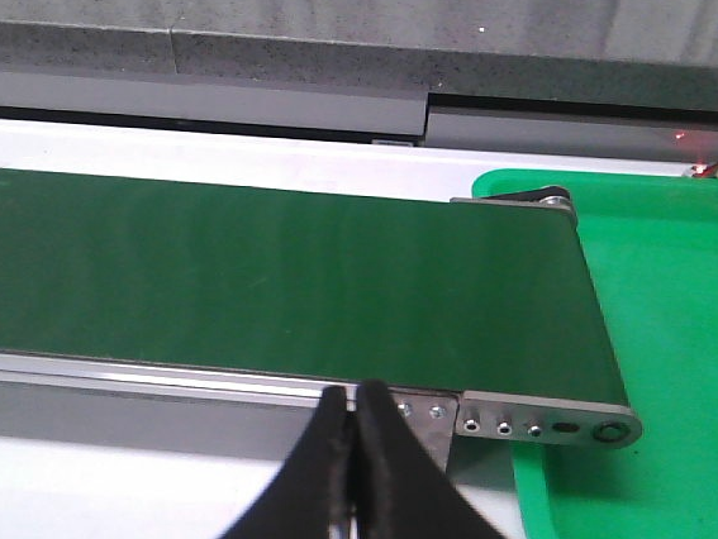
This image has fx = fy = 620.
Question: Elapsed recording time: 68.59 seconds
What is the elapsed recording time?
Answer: 68.59 seconds

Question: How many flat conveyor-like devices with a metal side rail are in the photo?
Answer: There is one.

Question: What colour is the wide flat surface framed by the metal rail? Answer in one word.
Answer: Green

Question: Please estimate how far the spot at 47,333 lies from the spot at 661,353. Measure in inches. A rough figure will do.
Answer: 14 inches

Question: How far into the scene is the spot at 169,376, counting from the camera? Measure in inches. A rough figure will do.
Answer: 11 inches

Question: what depth is the spot at 661,353 at
Measure in inches. A rough figure will do.
Answer: 16 inches

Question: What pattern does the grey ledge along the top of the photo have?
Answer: Fine speckles

Question: I want to know how far the spot at 185,471 is from the camera. Measure in inches. A rough figure will do.
Answer: 13 inches

